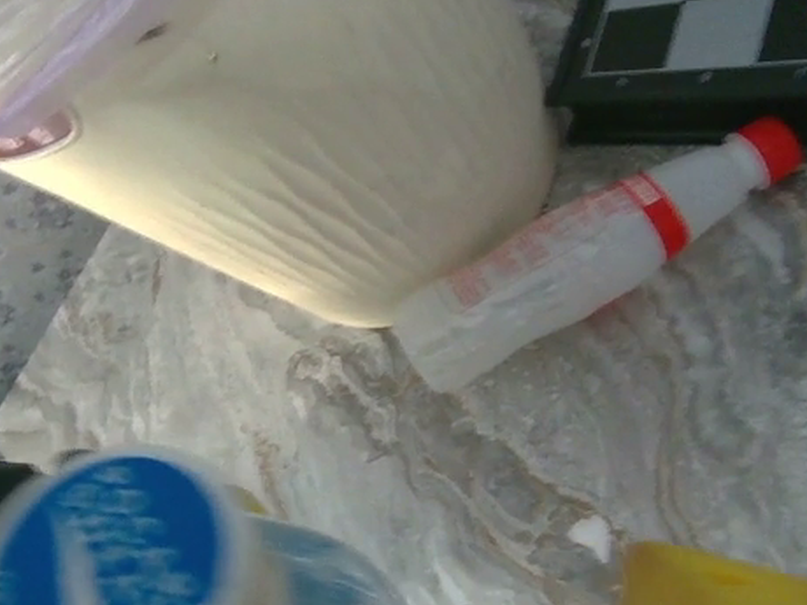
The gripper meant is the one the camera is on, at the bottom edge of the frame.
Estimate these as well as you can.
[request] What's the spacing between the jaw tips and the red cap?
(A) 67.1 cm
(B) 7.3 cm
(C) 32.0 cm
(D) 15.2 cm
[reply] (C) 32.0 cm
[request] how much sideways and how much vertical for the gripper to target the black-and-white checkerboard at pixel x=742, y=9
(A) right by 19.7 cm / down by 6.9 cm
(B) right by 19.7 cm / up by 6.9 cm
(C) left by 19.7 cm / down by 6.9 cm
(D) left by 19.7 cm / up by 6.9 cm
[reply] (B) right by 19.7 cm / up by 6.9 cm
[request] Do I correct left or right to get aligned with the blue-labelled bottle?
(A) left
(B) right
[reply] (A) left
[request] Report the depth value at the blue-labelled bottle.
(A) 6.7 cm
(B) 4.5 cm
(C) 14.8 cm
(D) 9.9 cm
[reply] (A) 6.7 cm
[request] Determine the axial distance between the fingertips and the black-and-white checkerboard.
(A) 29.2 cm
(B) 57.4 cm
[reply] (A) 29.2 cm
